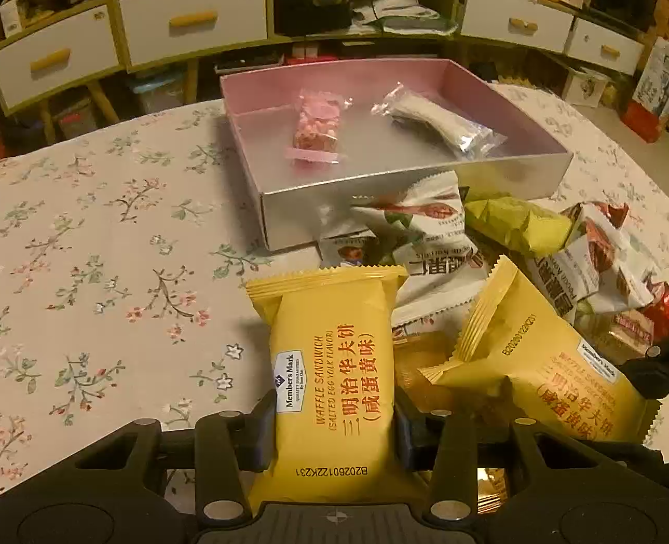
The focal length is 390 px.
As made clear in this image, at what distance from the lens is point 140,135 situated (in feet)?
1.128

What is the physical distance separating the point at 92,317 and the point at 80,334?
0.046ft

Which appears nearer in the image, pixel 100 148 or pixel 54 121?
pixel 100 148

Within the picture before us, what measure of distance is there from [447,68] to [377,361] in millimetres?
382

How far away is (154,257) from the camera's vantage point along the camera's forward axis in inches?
9.63

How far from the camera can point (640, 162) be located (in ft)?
3.471

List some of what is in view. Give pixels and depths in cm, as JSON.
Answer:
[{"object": "yellow waffle packet", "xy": [332, 382], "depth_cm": 13.0}, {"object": "box", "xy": [389, 158], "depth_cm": 31.6}]

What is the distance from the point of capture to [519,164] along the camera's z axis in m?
0.255

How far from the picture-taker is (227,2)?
30.19 inches

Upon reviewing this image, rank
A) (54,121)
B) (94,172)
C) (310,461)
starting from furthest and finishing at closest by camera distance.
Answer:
(54,121) → (94,172) → (310,461)

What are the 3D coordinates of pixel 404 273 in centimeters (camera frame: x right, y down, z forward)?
(3.0, 0.1, 16.6)

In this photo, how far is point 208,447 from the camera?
0.081 m

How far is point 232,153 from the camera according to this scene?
31.9 centimetres

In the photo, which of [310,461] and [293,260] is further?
[293,260]

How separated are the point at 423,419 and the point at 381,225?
12.2 cm

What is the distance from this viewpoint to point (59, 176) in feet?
1.012

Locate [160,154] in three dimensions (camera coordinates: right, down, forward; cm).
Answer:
(-16.0, -11.0, 32.1)

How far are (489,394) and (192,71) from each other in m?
1.081
